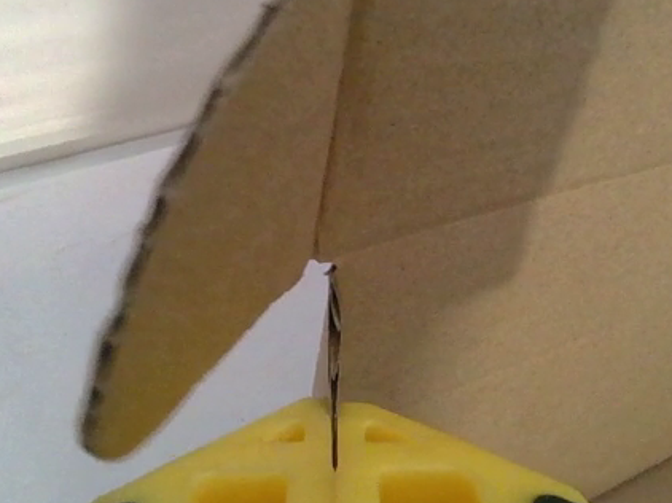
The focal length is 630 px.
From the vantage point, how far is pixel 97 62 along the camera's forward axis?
1.354 feet

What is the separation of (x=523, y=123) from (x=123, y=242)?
33.4 centimetres

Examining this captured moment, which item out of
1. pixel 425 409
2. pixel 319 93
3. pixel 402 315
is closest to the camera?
pixel 319 93

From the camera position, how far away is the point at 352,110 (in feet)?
0.240

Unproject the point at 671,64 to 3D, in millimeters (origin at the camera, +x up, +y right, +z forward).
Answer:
(30, 54, 99)

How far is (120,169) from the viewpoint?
0.428 metres

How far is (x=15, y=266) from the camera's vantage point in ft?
1.189

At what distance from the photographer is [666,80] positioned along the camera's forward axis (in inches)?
3.96

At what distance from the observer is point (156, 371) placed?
8.0cm

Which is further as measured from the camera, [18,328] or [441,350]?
[18,328]

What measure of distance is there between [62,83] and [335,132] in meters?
0.394

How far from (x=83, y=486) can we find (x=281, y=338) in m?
0.121

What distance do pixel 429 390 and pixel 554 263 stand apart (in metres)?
0.037

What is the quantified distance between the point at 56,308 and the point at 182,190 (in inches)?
12.45

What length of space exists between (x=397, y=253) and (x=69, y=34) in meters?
0.371

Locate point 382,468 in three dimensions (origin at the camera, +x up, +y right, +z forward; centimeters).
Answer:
(-2.4, 0.5, 7.3)

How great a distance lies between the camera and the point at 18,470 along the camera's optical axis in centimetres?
28.9

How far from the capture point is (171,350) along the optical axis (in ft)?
0.261

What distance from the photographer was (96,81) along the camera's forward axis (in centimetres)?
42.2

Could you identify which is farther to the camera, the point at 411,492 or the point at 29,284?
the point at 29,284

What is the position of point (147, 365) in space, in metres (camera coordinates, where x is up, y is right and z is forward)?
(-0.014, -0.023, 0.078)

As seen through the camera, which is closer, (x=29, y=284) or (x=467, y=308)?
(x=467, y=308)

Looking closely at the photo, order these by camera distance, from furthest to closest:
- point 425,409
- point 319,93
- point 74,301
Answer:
point 74,301 → point 425,409 → point 319,93
